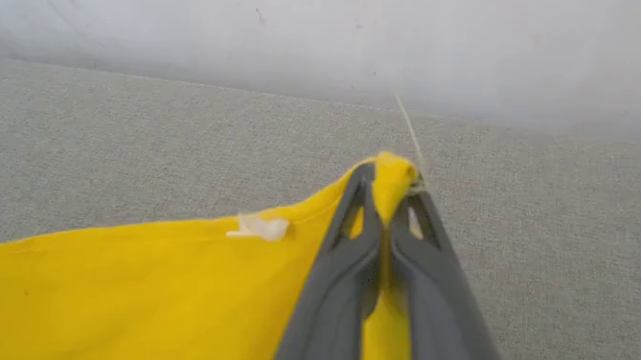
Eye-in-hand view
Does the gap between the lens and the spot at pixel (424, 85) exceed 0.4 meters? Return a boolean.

true

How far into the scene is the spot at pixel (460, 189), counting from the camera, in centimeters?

The spot at pixel (460, 189) sits about 31.8 centimeters away.

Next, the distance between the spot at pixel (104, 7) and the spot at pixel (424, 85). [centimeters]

About 36.6 centimeters, straight-line.

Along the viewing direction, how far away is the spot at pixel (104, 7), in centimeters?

I'd say 54.0 centimeters.

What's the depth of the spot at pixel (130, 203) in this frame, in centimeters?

Around 35.1 centimeters.

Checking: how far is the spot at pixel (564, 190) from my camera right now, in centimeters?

Around 30.8 centimeters.

